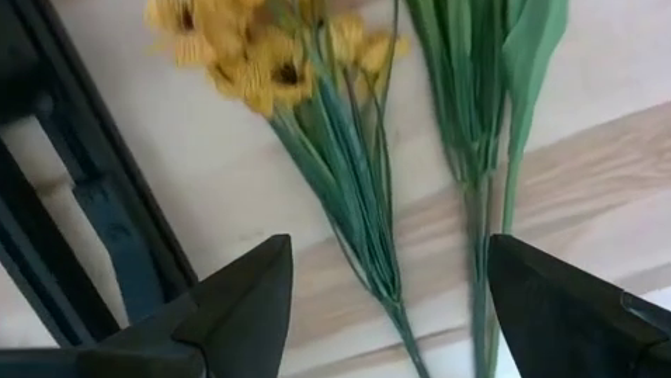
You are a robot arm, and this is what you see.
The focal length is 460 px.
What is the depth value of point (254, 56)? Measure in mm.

The camera is 157 mm from point (254, 56).

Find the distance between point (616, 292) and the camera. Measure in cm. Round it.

7 cm, roughly.

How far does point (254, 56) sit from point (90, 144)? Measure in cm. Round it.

approx 9 cm

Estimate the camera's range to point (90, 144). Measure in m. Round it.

The depth is 0.20 m.

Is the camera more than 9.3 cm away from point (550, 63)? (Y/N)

Y

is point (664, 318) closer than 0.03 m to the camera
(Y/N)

N

